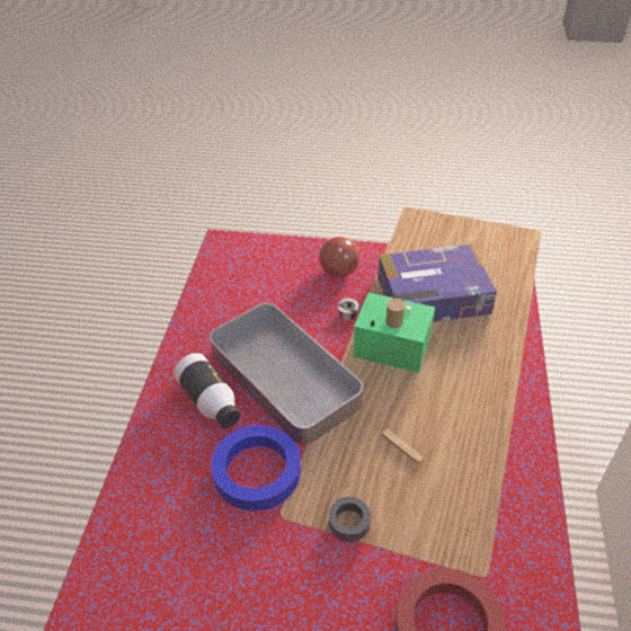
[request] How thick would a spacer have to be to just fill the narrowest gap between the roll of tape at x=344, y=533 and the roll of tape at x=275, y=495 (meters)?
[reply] 0.055 m.
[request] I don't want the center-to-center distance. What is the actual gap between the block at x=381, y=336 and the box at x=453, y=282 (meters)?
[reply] 0.005 m.
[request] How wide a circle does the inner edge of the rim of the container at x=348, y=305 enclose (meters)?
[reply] 0.023 m.
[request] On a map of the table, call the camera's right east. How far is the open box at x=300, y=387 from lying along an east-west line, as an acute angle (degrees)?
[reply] 51°.
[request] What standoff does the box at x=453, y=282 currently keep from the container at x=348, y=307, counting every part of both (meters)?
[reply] 0.049 m.
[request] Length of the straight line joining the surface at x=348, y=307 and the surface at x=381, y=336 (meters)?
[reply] 0.131 m.
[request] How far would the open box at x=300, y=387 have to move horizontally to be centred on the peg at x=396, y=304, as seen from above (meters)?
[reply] 0.160 m.
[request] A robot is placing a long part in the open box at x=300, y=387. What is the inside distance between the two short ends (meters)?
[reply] 0.219 m.
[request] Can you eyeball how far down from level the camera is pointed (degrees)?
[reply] 44°.
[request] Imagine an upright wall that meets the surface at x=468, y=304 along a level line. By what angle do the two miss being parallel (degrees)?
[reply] 0°.
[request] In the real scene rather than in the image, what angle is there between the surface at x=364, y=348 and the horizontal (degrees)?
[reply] 90°.
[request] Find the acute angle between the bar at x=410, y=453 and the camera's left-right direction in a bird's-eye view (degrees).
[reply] 46°.
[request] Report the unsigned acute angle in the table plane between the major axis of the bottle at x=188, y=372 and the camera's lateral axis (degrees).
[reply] 55°.
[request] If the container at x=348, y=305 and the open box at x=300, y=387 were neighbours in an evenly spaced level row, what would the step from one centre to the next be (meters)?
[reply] 0.158 m.
